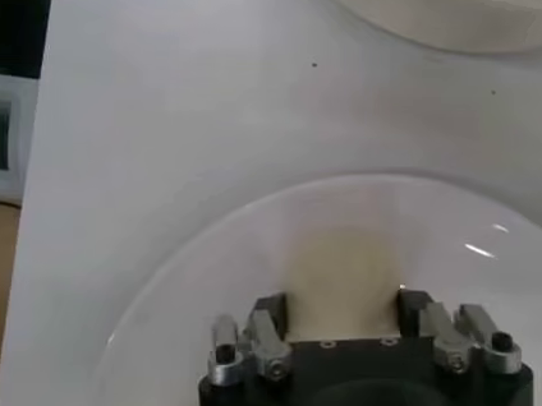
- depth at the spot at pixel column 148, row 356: 23.3 centimeters
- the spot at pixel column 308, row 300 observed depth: 22.8 centimeters
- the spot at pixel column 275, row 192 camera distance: 24.7 centimeters
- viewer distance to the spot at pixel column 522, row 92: 24.3 centimeters
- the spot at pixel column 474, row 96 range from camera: 24.4 centimeters
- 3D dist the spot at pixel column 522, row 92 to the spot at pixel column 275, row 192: 16.4 centimeters
